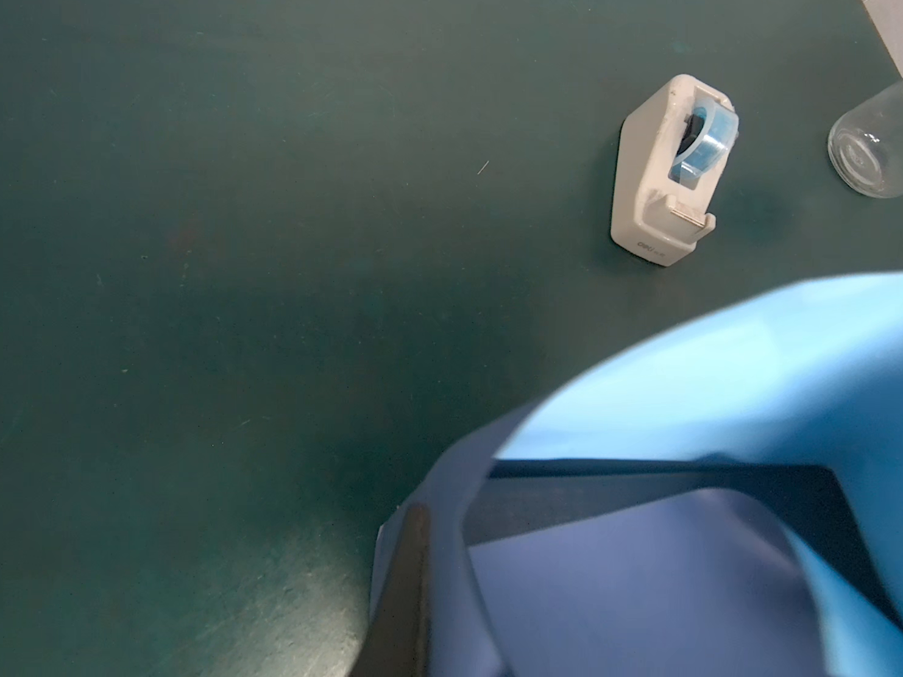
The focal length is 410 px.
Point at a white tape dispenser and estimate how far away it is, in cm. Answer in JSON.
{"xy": [664, 180], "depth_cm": 27.5}
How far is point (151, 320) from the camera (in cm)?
20.8
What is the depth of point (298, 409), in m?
0.21
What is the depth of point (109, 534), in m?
0.18
